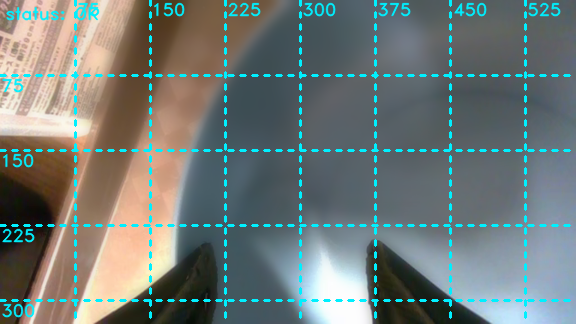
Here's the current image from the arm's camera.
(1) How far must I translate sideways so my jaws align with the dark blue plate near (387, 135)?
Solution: Right by 4.3 cm
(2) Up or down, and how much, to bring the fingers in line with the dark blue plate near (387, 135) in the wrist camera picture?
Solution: Up by 3.0 cm
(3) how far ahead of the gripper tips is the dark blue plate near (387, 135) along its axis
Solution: 4.5 cm
